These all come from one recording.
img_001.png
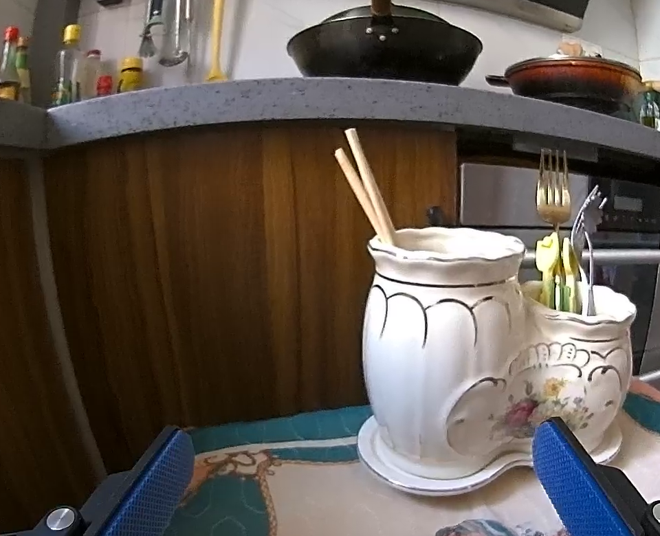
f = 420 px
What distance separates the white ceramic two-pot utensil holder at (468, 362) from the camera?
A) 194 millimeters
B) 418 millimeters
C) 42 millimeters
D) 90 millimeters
A
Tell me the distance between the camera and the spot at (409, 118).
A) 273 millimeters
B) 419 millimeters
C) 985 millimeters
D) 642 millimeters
B
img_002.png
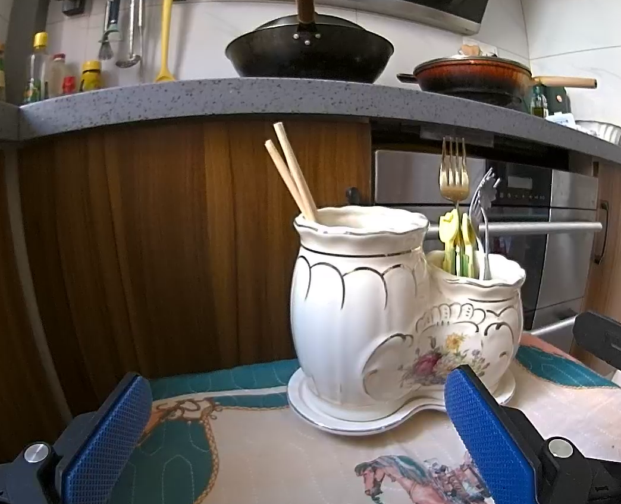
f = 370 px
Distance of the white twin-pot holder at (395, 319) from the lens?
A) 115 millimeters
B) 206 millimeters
B
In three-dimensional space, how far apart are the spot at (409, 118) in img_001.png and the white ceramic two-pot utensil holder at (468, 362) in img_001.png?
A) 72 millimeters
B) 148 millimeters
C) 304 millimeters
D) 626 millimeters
C
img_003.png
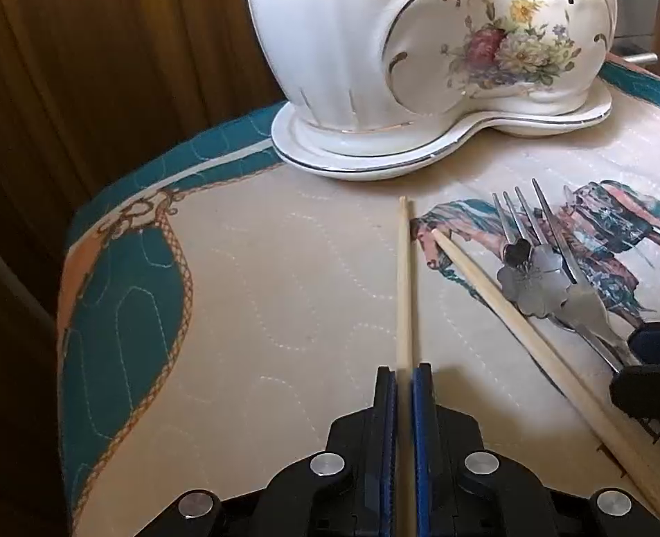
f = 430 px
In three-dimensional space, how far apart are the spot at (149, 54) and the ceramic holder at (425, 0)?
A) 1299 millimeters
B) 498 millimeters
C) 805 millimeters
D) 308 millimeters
D
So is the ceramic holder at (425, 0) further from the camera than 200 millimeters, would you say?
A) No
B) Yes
A
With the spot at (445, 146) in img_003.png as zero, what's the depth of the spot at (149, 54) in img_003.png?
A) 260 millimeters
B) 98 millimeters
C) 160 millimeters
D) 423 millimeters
C
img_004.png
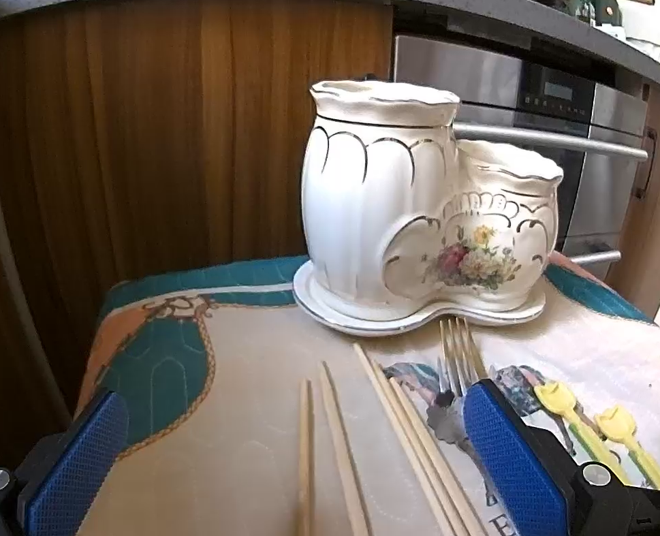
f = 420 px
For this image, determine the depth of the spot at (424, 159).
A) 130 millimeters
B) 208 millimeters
B
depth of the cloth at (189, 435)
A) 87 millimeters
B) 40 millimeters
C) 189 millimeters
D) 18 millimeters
C
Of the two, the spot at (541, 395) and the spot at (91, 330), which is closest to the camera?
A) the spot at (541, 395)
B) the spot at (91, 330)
A
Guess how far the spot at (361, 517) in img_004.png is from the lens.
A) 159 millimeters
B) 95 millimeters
A
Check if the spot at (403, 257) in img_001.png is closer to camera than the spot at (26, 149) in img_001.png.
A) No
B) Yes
B
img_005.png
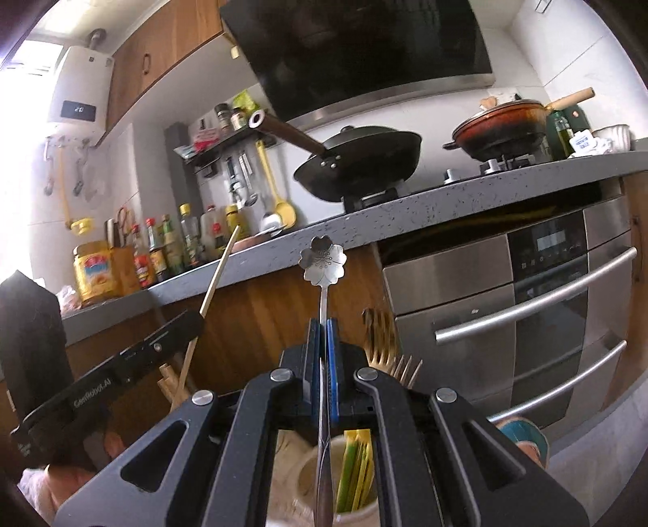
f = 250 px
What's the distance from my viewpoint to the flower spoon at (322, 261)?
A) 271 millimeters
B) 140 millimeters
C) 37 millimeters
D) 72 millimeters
B
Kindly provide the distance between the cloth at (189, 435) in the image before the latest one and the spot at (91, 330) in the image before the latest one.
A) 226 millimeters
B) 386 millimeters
B
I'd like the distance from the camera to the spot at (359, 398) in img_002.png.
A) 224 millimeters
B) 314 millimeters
A
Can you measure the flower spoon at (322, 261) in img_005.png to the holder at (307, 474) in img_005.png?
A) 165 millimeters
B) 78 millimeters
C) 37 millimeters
A
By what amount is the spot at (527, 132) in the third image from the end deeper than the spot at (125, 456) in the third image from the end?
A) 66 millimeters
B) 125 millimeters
A
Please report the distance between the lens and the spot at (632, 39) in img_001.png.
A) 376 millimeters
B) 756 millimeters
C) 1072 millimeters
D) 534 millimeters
C
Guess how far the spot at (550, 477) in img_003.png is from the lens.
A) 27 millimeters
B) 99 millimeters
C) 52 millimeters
B
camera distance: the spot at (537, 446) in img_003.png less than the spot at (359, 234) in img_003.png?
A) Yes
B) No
A
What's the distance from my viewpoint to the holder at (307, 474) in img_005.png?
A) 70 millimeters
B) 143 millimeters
B
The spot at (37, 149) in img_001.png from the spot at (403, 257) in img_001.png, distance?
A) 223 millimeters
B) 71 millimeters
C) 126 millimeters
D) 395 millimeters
D
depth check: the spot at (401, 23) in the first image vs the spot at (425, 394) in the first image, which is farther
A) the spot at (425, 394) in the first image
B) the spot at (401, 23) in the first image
B
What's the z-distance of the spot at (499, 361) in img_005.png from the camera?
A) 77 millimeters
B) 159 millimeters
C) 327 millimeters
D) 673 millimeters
C
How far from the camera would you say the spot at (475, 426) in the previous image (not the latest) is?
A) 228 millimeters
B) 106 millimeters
B
